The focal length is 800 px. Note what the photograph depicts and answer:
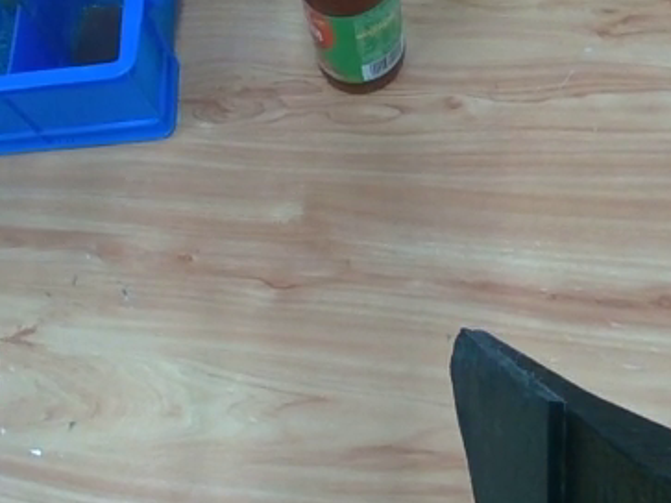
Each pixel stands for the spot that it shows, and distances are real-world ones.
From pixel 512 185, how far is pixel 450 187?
1.35 inches

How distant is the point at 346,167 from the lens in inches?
18.68

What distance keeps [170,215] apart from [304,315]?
0.106 metres

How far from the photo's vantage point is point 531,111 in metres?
0.470

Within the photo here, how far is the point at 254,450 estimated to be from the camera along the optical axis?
1.404 feet

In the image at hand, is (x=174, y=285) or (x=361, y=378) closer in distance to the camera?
(x=361, y=378)

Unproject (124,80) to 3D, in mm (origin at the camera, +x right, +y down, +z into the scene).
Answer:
(-119, -96, 434)

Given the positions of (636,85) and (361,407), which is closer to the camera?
(361,407)

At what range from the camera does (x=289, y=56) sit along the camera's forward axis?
0.505 metres

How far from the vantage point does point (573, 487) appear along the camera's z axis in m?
0.097

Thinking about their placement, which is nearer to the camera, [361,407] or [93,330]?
[361,407]

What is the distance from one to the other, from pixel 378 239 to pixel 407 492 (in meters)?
0.138

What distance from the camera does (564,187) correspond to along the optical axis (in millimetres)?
453

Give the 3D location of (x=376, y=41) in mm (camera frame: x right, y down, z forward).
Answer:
(21, -115, 439)

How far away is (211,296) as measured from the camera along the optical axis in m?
0.459

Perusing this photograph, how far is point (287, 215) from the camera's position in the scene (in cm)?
46.9

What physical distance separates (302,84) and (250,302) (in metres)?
0.143

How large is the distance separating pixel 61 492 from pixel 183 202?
0.183m

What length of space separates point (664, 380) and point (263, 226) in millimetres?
227

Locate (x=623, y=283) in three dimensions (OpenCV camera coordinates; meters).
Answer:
(0.148, 0.017, 0.431)

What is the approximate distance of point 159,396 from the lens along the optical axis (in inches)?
17.47
